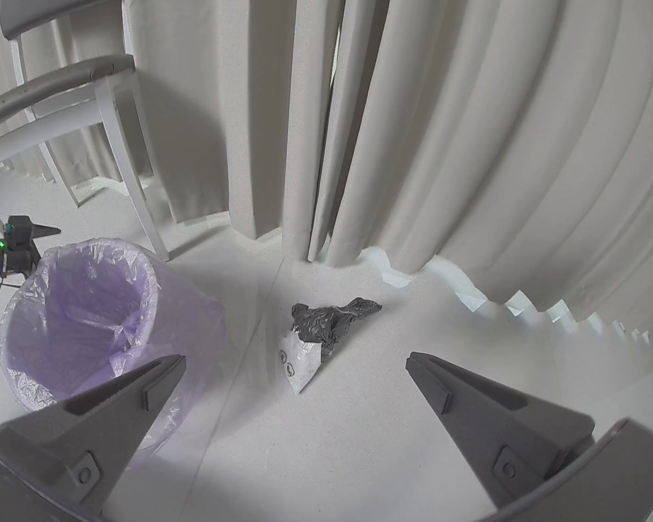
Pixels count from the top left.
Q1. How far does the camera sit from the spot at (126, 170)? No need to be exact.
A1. 31 centimetres

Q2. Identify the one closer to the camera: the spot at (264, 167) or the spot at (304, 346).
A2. the spot at (304, 346)

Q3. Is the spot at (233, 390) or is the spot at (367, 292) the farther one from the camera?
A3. the spot at (367, 292)

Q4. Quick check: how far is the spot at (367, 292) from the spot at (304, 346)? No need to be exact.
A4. 23 centimetres

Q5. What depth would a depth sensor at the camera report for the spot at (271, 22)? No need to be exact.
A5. 25 centimetres

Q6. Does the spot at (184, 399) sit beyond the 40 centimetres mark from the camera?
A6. no

